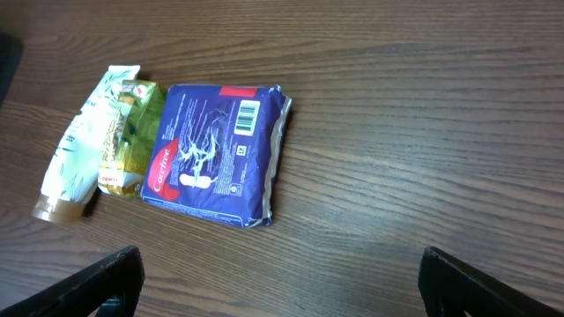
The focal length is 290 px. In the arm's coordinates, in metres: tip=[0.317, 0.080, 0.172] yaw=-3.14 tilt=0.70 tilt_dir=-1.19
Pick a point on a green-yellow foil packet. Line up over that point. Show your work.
Green-yellow foil packet: at (139, 105)
Going straight down, the gripper lands at: (338, 235)
Gap right in the picture ≈ -0.208 m
Gap up in the picture ≈ 0.136 m
Picture right, in the arm's axes = (cos(yaw), sin(yaw)) = (cos(-3.14), sin(-3.14)) = (-1.000, -0.002)
Picture up, in the arm's axes = (-sin(yaw), cos(yaw)) = (0.002, -1.000)
Move = gap right × picture right + gap up × picture up = -0.208 × (-1.000, -0.002) + 0.136 × (0.002, -1.000) = (0.208, -0.136) m
Goal = tip + move = (0.317, 0.080) + (0.208, -0.136) = (0.525, -0.056) m
Length of the move = √(0.208² + (-0.136)²) = 0.249 m
Already lined up (within 0.02 m)? 0.249 ≥ 0.02, so no
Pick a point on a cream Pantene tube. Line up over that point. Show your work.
Cream Pantene tube: at (69, 185)
Going straight down, the gripper lands at: (338, 235)
Gap right in the picture ≈ -0.284 m
Gap up in the picture ≈ 0.048 m
Picture right, in the arm's axes = (cos(yaw), sin(yaw)) = (cos(-3.14), sin(-3.14)) = (-1.000, -0.002)
Picture up, in the arm's axes = (-sin(yaw), cos(yaw)) = (0.002, -1.000)
Move = gap right × picture right + gap up × picture up = -0.284 × (-1.000, -0.002) + 0.048 × (0.002, -1.000) = (0.284, -0.047) m
Goal = tip + move = (0.317, 0.080) + (0.284, -0.047) = (0.601, 0.033) m
Length of the move = √(0.284² + (-0.047)²) = 0.288 m
Already lined up (within 0.02 m)? 0.288 ≥ 0.02, so no
